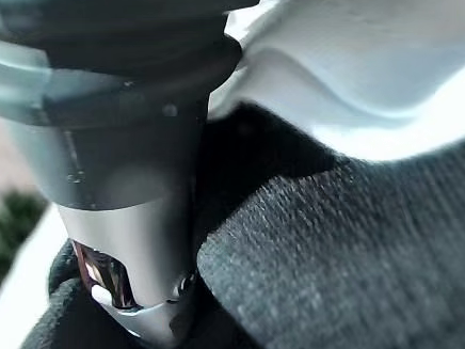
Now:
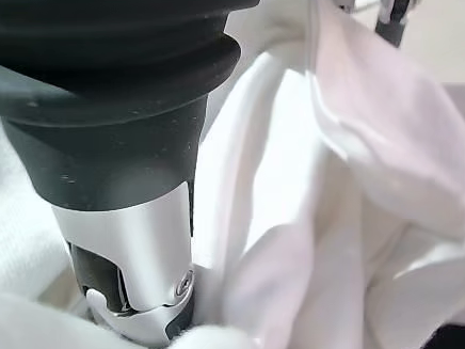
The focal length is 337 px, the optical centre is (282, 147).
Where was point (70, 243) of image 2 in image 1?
on the gripper
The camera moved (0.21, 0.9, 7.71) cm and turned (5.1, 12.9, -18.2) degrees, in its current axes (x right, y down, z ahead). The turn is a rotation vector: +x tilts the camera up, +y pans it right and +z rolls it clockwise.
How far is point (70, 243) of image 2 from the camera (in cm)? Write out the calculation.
Same point in image 1: it moves with the camera, so can't triangulate
Depth ≈ 6.8 cm
